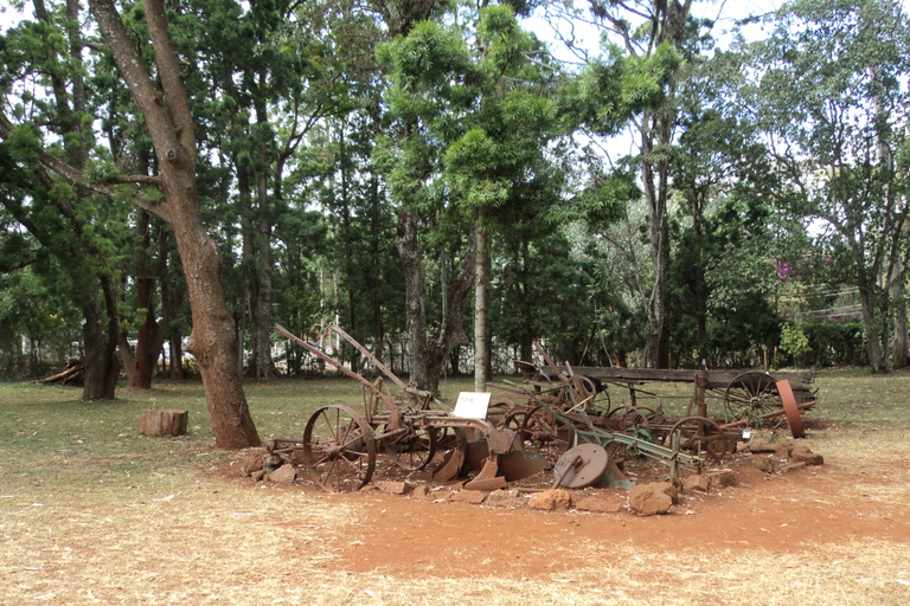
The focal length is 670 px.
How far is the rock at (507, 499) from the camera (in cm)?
593.4
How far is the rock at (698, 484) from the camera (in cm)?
632.8
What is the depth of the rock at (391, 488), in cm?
641.0
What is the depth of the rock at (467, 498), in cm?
607.0
